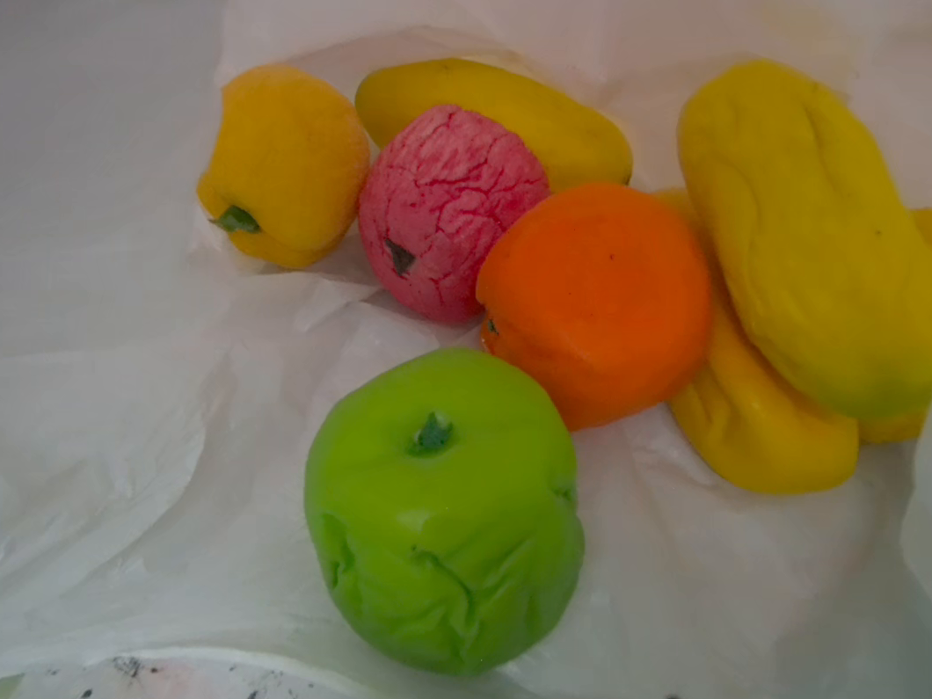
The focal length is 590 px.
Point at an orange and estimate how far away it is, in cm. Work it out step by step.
Position in the image: (595, 273)
Edges: (518, 219), (687, 382)
Apparent span = sqrt((687 - 518)**2 + (382 - 219)**2) = 235 px
Real span ~ 6.7 cm
Distance from the camera = focal length * real span / apparent span = 590 * 6.7 / 235 = 16.8 cm
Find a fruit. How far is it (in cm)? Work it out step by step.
Position in the image: (448, 537)
Edges: (321, 573), (575, 456)
Apparent span = sqrt((575 - 321)**2 + (573 - 456)**2) = 280 px
Real span ~ 6.6 cm
Distance from the camera = focal length * real span / apparent span = 590 * 6.6 / 280 = 13.9 cm
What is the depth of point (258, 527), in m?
0.186
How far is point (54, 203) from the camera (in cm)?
26.6
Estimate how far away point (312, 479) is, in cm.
14.1
